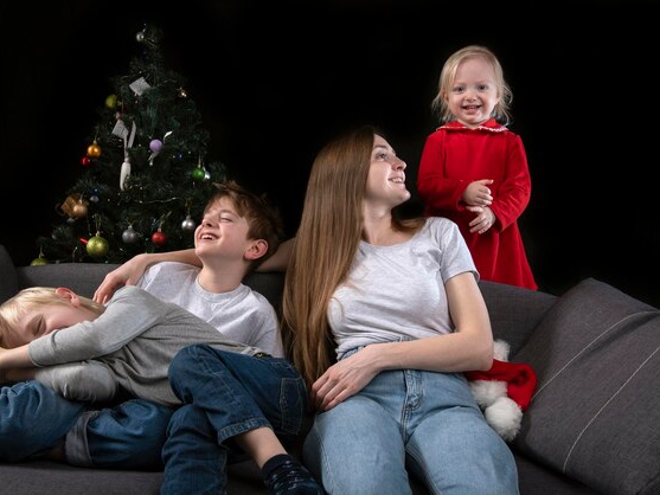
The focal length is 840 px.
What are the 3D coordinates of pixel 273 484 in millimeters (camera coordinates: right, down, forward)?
(-122, 510, 1796)

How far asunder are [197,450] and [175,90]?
2.17 meters

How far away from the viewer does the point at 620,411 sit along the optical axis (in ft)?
6.55

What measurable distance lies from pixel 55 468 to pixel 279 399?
55 centimetres

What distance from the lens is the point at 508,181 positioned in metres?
3.15

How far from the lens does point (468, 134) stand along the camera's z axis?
3201mm

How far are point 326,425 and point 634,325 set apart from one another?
90 centimetres

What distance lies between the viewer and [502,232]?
127 inches

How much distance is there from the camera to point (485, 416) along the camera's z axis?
2250 mm

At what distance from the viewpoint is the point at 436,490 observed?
1866mm

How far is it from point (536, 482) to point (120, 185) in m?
2.31

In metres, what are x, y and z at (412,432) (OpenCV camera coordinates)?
(0.20, 0.46, 2.06)

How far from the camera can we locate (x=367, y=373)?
84.2 inches

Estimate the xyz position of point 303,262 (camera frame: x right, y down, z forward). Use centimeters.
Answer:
(-8, 4, 250)

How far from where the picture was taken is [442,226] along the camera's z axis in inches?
98.1

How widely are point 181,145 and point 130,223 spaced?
1.30 ft

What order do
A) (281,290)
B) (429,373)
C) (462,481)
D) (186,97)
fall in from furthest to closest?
(186,97)
(281,290)
(429,373)
(462,481)

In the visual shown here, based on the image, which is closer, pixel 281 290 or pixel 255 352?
pixel 255 352

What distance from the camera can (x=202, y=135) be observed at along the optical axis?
367cm

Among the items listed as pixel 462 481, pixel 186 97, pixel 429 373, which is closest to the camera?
pixel 462 481

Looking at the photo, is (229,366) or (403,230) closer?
(229,366)

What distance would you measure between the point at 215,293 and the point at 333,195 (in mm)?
486

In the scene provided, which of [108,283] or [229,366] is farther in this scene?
[108,283]
